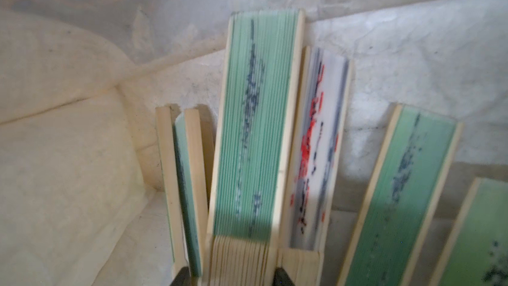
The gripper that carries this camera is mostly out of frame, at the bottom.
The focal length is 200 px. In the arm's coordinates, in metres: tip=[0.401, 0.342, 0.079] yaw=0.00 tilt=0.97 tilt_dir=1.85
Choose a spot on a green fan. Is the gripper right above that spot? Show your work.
Green fan: at (256, 123)
Where the gripper would land: (239, 279)
Offset right in the image ≈ 0.017 m
Offset up in the image ≈ 0.062 m
Image right, in the arm's axes = (cos(yaw), sin(yaw)) = (cos(0.00), sin(0.00)) = (1.000, 0.000)
Image up, in the arm's axes = (-sin(yaw), cos(yaw)) = (0.000, 1.000)
Move = offset right × image right + offset up × image up = 0.017 × (1.000, 0.000) + 0.062 × (0.000, 1.000) = (0.017, 0.062) m
New position = tip + move = (0.401, 0.342) + (0.017, 0.062) = (0.418, 0.404) m
Length of the move = √(0.017² + 0.062²) = 0.064 m
Lined up (within 0.02 m)? 0.064 ≥ 0.02, so no
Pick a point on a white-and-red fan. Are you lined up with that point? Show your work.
White-and-red fan: at (318, 145)
Where the gripper would land: (239, 279)
Offset right in the image ≈ 0.044 m
Offset up in the image ≈ 0.058 m
Image right, in the arm's axes = (cos(yaw), sin(yaw)) = (cos(0.00), sin(0.00)) = (1.000, 0.000)
Image up, in the arm's axes = (-sin(yaw), cos(yaw)) = (0.000, 1.000)
Move = offset right × image right + offset up × image up = 0.044 × (1.000, 0.000) + 0.058 × (0.000, 1.000) = (0.044, 0.058) m
New position = tip + move = (0.401, 0.342) + (0.044, 0.058) = (0.445, 0.400) m
Length of the move = √(0.044² + 0.058²) = 0.073 m
Lined up (within 0.02 m)? 0.073 ≥ 0.02, so no
